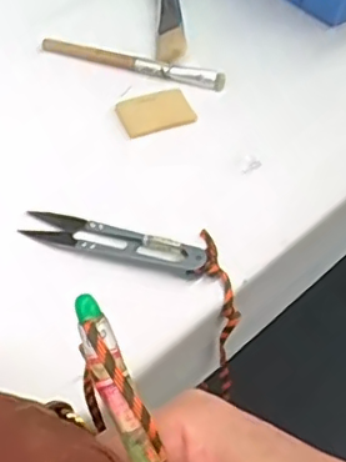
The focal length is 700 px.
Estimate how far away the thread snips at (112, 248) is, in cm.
38.2
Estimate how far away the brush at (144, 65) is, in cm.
47.9
